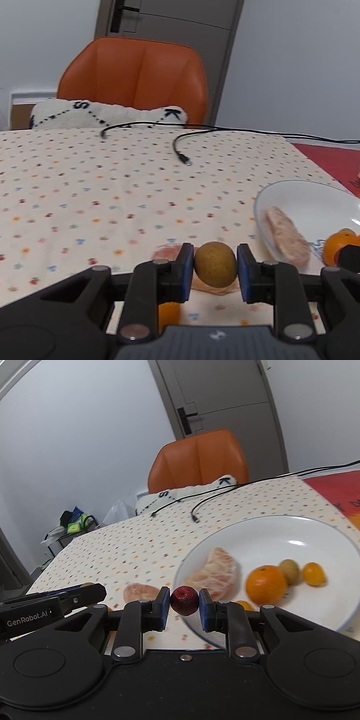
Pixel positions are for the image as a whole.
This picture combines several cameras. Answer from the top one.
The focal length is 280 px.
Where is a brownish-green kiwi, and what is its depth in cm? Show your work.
Position in the image: (215, 264)
Opposite edges: (215, 241), (215, 288)
Span in pixels = 288 - 241 = 47 px
Real span: about 2.4 cm
Depth = focal length * real span / span in pixels = 280 * 2.4 / 47 = 14.3 cm
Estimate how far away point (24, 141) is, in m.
0.370
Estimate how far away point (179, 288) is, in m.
0.098
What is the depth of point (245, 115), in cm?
160.5
